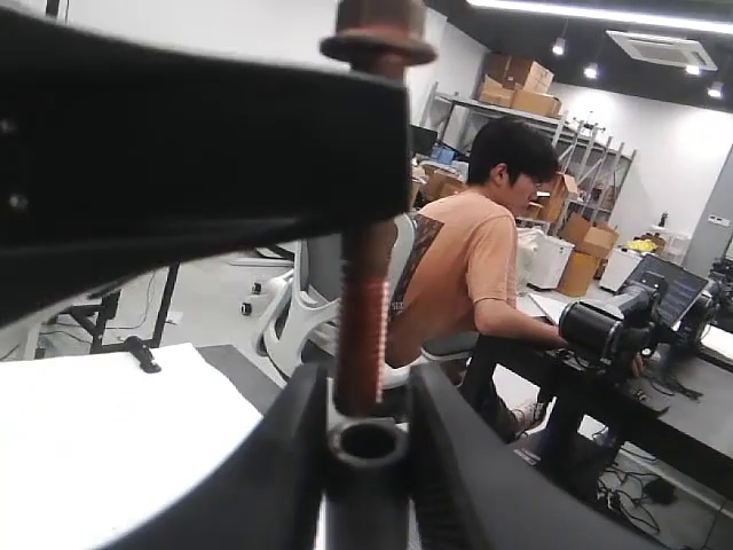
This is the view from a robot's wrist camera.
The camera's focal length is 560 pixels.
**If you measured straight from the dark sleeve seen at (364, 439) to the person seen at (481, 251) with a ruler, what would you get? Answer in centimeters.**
roughly 134.8 cm

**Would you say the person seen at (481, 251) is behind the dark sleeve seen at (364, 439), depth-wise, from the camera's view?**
yes

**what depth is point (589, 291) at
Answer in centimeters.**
roughly 561.8 cm

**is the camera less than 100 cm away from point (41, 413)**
yes

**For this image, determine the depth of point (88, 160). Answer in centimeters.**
roughly 7.9 cm

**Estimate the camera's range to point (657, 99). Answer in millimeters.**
roughly 6054 mm

